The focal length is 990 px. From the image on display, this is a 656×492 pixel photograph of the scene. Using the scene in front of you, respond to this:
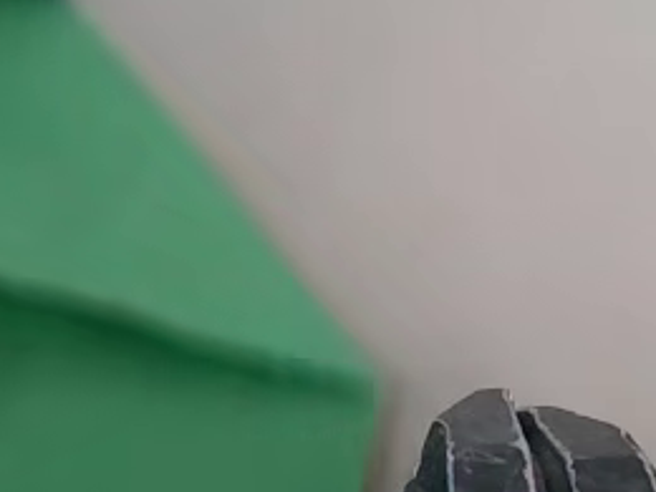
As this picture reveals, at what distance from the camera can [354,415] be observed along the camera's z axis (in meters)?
0.108

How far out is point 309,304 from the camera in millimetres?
119

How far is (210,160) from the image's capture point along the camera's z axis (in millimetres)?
142

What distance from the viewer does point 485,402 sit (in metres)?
0.087

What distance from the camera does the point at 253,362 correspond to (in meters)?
0.112

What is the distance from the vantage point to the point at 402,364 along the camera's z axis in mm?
115

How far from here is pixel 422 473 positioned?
0.255 feet
